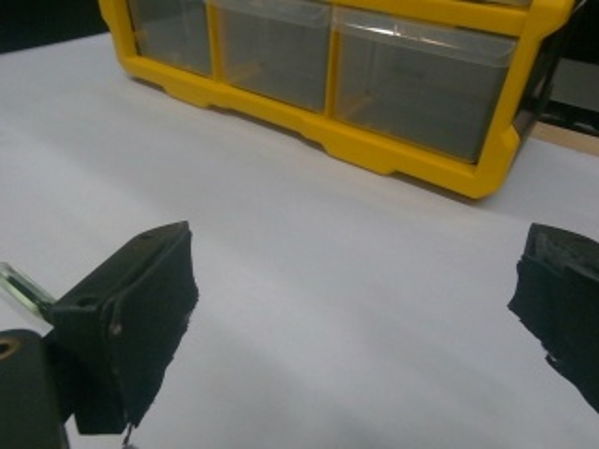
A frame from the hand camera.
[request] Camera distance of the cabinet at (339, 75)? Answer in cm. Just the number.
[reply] 29.3
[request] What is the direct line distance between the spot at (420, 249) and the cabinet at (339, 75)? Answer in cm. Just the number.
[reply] 14.1
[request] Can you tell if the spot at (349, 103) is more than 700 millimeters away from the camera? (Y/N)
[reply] N
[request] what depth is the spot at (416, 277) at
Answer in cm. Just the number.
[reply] 22.1
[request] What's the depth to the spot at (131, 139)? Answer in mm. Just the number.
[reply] 337
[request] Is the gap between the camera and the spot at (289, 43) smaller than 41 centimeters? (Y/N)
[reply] Y
